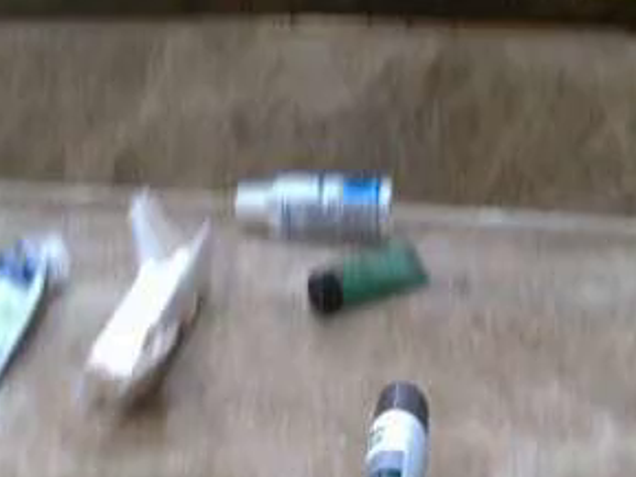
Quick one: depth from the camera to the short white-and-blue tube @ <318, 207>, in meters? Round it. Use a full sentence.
In camera coordinates, the short white-and-blue tube @ <318, 207> has a depth of 0.63 m.
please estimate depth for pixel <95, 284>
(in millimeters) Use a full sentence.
Along the camera's viewing axis, pixel <95, 284> is 590 mm out.
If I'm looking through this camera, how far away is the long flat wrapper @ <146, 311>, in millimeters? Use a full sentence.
The estimated depth of the long flat wrapper @ <146, 311> from the camera is 464 mm.
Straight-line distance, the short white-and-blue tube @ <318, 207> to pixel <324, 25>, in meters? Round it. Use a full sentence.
In the real scene, the short white-and-blue tube @ <318, 207> and pixel <324, 25> are separated by 0.13 m, point to point.
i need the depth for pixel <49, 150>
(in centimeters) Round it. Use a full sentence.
Along the camera's viewing axis, pixel <49, 150> is 77 cm out.
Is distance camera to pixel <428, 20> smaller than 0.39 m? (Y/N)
N
